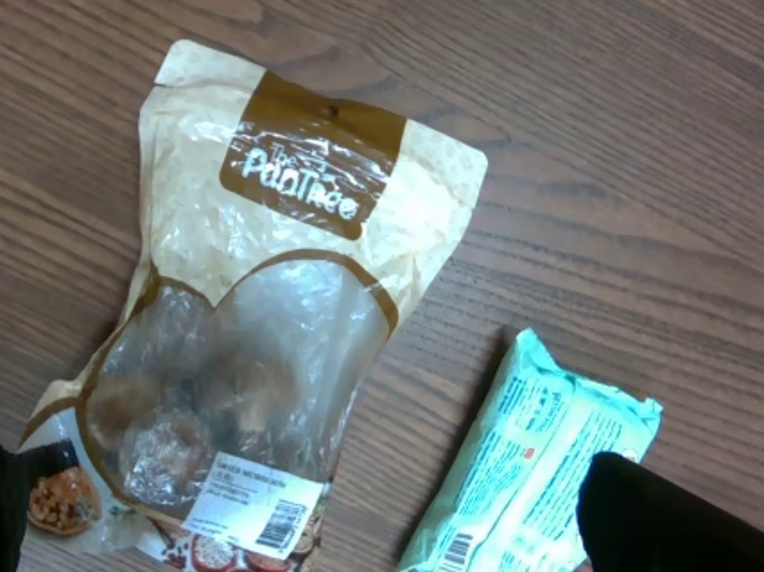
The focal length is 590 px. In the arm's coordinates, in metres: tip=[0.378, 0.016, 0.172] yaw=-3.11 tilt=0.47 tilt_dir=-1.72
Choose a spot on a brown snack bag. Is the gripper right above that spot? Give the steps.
Brown snack bag: at (259, 307)
Where the gripper would land: (264, 356)
Gap right in the picture ≈ -0.002 m
Gap up in the picture ≈ 0.020 m
Picture right, in the arm's axes = (cos(yaw), sin(yaw)) = (cos(-3.11), sin(-3.11)) = (-1.000, -0.032)
Picture up, in the arm's axes = (-sin(yaw), cos(yaw)) = (0.032, -1.000)
Move = gap right × picture right + gap up × picture up = -0.002 × (-1.000, -0.032) + 0.020 × (0.032, -1.000) = (0.003, -0.020) m
Goal = tip + move = (0.378, 0.016) + (0.003, -0.020) = (0.381, -0.004) m
Distance to move = √(0.003² + (-0.020)²) = 0.02022 m
Lined up (within 0.02 m)? 0.02022 ≥ 0.02, so no
